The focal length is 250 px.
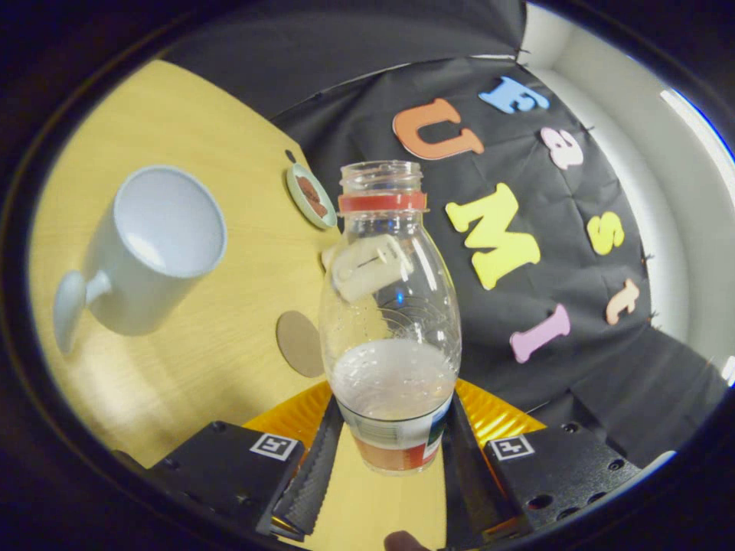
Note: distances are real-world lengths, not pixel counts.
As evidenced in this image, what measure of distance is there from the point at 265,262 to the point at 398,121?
827mm

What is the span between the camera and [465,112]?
75.8 cm

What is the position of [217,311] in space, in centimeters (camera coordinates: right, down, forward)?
(-15.9, 4.1, 22.7)

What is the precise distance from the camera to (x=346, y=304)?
0.303 feet

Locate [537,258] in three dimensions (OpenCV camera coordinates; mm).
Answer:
(614, -79, 761)

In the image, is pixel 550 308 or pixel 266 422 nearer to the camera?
pixel 266 422

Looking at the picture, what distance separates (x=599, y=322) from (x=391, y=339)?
1221 millimetres

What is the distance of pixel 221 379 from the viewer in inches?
6.97

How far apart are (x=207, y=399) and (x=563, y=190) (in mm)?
1209

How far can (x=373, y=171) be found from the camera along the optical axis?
0.084 m

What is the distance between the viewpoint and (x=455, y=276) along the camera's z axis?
31.09 inches

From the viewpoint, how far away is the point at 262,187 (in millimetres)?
457

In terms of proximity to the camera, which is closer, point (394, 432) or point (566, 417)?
point (394, 432)

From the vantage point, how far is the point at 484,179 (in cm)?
76.8

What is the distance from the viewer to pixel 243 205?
0.368m

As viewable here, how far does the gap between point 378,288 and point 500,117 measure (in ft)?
3.792

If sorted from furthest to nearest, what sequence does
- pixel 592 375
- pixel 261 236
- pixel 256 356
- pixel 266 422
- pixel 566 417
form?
pixel 592 375 → pixel 566 417 → pixel 261 236 → pixel 256 356 → pixel 266 422
